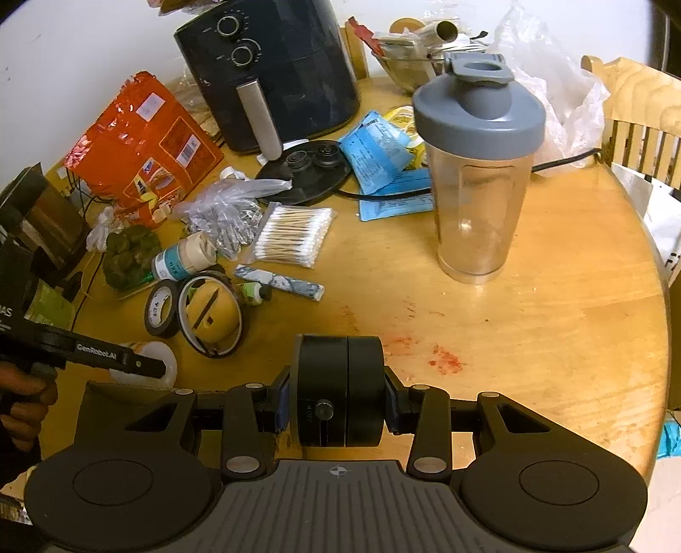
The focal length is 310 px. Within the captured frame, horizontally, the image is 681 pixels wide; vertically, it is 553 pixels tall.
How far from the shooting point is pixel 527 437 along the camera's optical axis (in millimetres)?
62

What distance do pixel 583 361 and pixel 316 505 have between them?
277mm

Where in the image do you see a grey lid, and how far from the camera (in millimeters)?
[479,127], 143 millimeters

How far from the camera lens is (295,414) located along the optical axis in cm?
11.1

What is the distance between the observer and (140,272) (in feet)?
1.324

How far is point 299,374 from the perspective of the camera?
11.2 centimetres

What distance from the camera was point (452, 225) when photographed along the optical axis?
0.763ft

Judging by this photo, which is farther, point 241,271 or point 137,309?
point 137,309

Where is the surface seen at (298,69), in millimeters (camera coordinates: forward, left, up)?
(380, 57, 335)

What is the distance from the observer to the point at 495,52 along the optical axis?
25.6 cm

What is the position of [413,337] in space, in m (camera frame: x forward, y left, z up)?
(0.273, -0.067, -0.035)

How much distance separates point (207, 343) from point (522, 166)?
0.312m

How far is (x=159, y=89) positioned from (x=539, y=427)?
0.599 meters

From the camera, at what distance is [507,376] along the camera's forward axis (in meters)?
0.231

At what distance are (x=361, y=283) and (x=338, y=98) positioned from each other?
330mm

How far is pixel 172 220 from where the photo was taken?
1.591 feet

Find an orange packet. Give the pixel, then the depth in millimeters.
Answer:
(141,145), 378 millimeters

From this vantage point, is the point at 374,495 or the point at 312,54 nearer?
the point at 374,495

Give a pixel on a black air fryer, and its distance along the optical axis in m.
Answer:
(273,72), 0.374 m

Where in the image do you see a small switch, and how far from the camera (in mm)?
[339,389], 110 mm

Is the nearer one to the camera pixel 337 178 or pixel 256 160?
pixel 337 178

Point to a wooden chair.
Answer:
(634,111)
